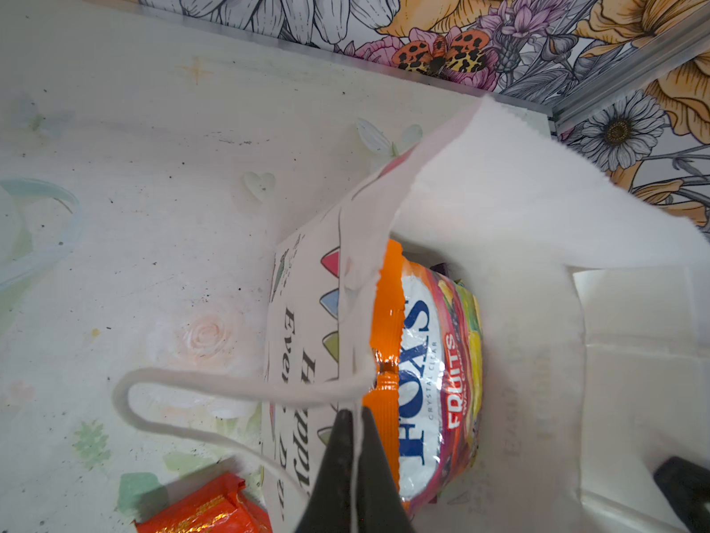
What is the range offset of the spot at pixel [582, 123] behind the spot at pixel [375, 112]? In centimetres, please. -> 16.4 cm
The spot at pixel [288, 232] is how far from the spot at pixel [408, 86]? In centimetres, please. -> 28.0 cm
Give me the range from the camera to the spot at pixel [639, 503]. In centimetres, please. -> 14.8 cm
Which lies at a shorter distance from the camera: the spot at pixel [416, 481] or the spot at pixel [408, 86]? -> the spot at pixel [416, 481]
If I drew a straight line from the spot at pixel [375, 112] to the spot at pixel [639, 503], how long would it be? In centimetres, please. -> 41.5 cm
